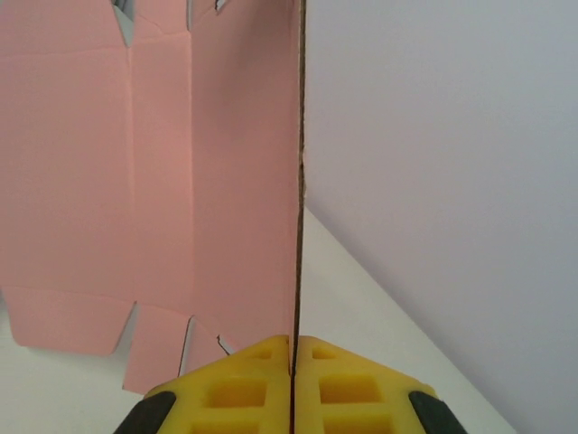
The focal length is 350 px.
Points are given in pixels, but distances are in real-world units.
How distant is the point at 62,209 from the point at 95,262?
3.0 centimetres

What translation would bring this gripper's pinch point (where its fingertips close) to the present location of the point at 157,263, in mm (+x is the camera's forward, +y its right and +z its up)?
(78, -66, 13)

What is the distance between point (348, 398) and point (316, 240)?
46.3cm

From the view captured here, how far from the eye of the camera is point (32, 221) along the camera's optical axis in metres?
0.170

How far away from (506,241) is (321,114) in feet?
1.073

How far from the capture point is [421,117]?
0.490m

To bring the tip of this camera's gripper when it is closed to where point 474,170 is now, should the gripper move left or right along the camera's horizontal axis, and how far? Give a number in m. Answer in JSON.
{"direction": "right", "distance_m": 0.247}

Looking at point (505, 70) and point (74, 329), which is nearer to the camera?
point (74, 329)

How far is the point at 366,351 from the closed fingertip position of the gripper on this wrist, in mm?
369

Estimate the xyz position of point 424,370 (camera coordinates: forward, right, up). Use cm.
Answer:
(46.8, 17.9, -20.5)

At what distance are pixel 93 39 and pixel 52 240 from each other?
97mm

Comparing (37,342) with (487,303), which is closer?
(37,342)

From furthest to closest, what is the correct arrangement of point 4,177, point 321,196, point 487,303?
point 321,196 > point 487,303 > point 4,177

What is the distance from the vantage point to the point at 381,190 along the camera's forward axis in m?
0.549

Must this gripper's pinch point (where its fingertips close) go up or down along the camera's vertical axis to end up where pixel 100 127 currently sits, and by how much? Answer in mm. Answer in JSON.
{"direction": "up", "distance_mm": 78}

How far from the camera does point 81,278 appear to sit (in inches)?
6.82

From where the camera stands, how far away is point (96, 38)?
0.530ft

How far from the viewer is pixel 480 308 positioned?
0.514 meters

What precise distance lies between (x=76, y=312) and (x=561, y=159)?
510 millimetres

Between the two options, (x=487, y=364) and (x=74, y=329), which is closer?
(x=74, y=329)

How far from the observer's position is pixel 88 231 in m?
0.171

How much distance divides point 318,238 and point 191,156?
390mm

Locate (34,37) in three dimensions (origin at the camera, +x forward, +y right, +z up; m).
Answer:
(0.162, -0.118, 0.083)

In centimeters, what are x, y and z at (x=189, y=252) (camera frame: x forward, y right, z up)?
(17.0, -4.9, -1.7)

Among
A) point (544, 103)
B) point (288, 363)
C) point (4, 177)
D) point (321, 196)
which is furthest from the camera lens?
point (321, 196)

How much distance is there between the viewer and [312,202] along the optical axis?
61.9 centimetres

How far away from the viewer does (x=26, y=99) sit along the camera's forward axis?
0.164m
